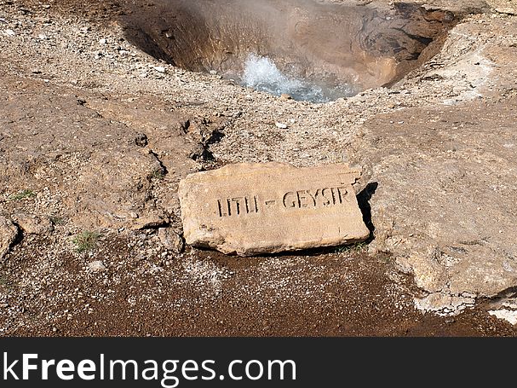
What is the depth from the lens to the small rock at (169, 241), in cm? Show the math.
Edges: (160, 227), (181, 252)
Actual size across the line of sight: about 18.5 cm
Size in pixels = sqrt((181 - 160)^2 + (252 - 227)^2) = 33 px
Focal length: about 680 px
Depth = focal length * actual size / size in pixels = 680 * 18.5 / 33 = 381.2 cm
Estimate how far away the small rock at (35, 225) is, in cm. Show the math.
Edges: (12, 220), (53, 227)
Actual size across the line of sight: about 23.5 cm
Size in pixels = sqrt((53 - 12)^2 + (227 - 220)^2) = 42 px
Depth = focal length * actual size / size in pixels = 680 * 23.5 / 42 = 380.5 cm
